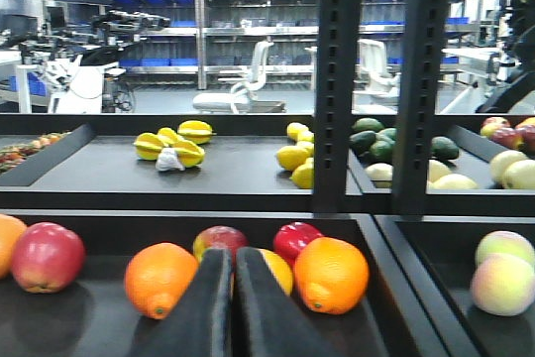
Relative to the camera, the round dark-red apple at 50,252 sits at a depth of 0.659 m.
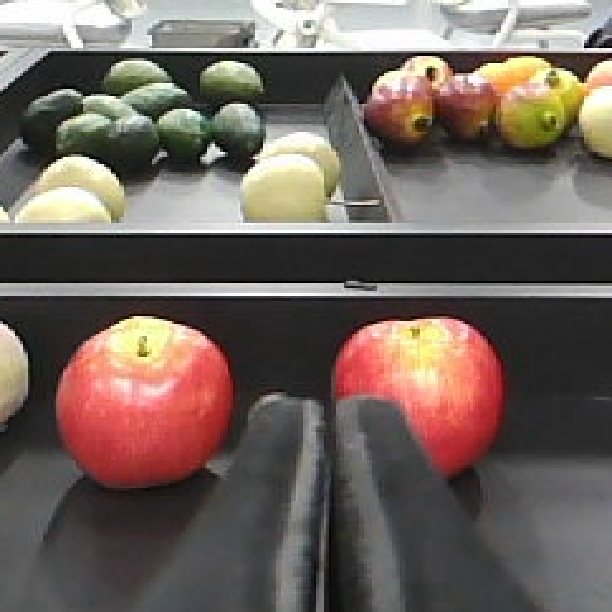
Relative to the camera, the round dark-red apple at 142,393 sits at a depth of 0.673 m.
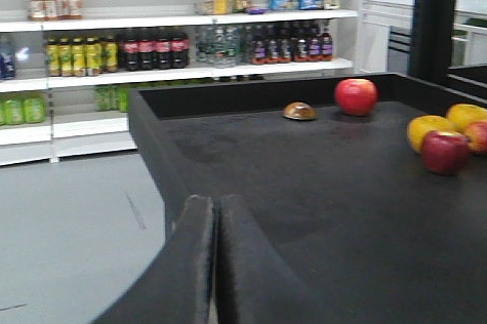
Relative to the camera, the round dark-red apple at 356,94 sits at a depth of 1.180 m.
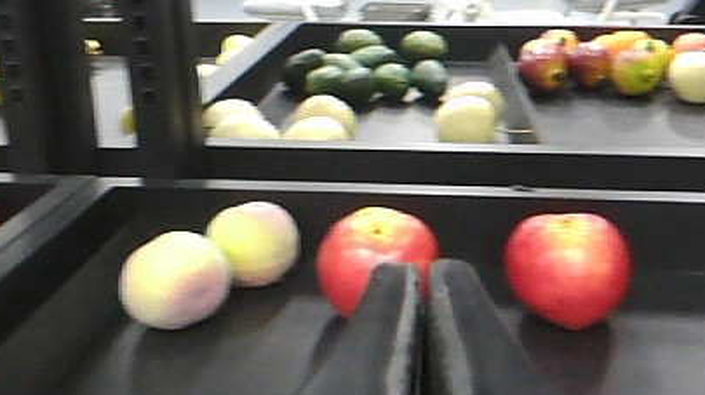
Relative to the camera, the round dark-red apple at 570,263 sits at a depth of 0.669 m.
